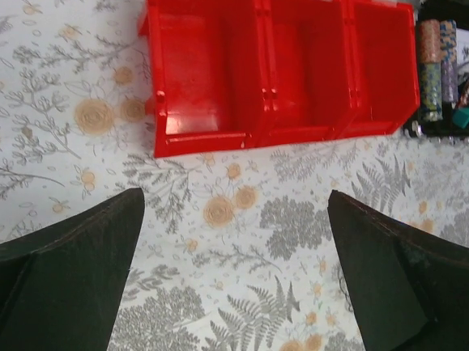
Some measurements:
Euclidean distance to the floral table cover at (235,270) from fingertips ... 0.291 metres
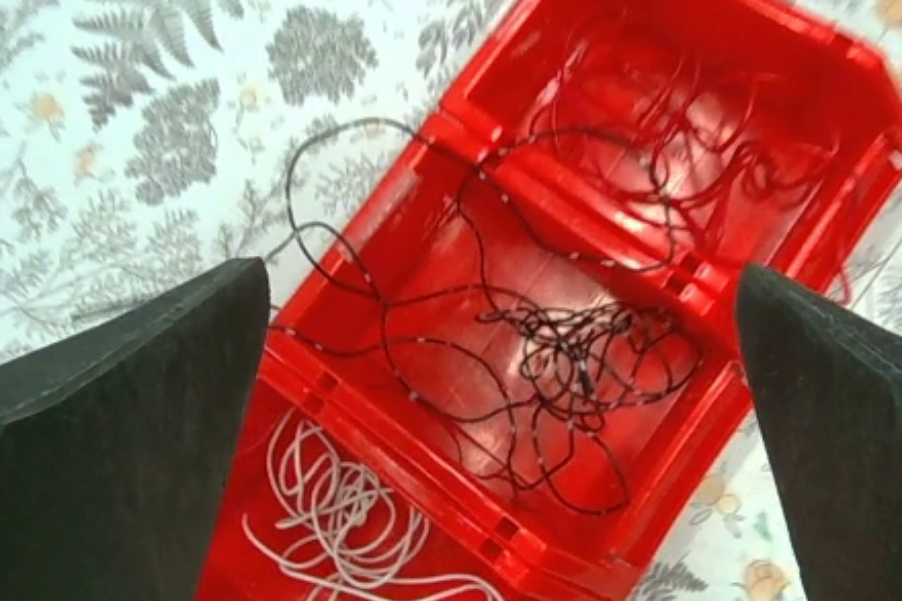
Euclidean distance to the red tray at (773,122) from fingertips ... 0.279 metres
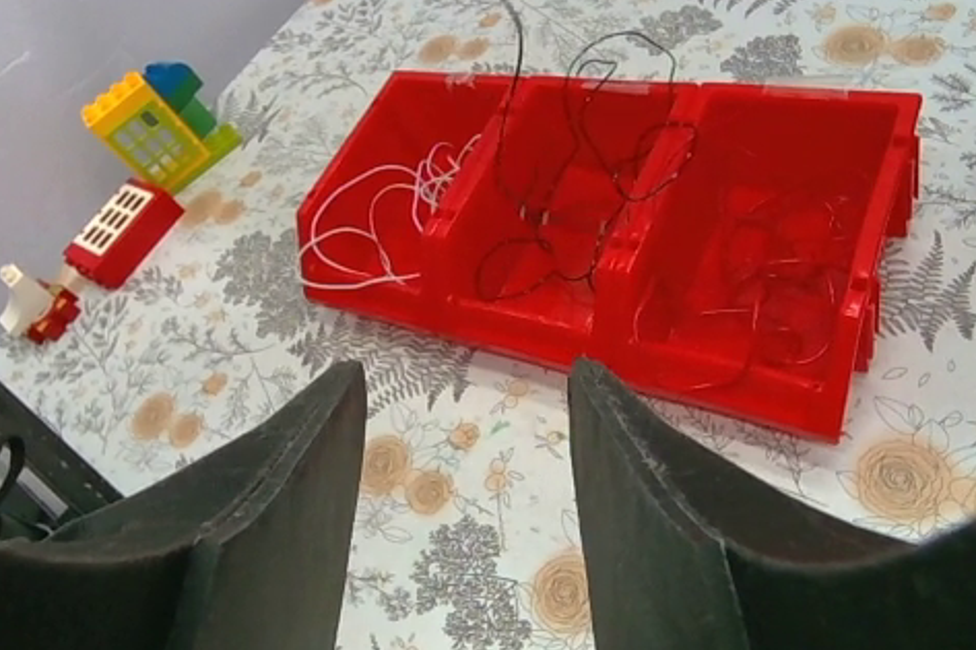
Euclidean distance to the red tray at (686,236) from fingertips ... 0.349 metres
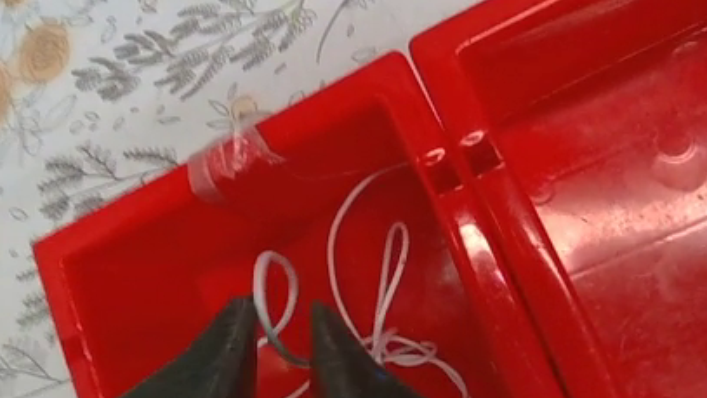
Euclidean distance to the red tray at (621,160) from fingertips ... 0.133 metres
